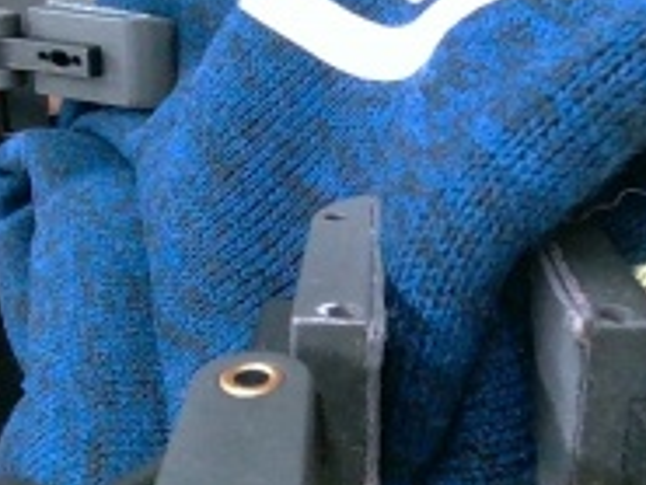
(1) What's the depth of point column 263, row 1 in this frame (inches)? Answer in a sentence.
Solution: Point column 263, row 1 is at a depth of 5.5 in.
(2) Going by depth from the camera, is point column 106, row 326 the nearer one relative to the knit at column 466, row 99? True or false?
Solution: False.
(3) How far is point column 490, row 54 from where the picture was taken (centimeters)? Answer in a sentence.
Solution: Relative to the camera, point column 490, row 54 sits at a depth of 8.4 cm.
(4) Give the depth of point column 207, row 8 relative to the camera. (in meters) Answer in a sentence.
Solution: From where the picture was taken, point column 207, row 8 is about 0.191 m away.
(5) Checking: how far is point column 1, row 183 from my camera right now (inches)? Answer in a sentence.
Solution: From the viewpoint of this photo, point column 1, row 183 is 8.1 in away.
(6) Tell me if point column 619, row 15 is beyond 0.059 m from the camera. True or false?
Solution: True.
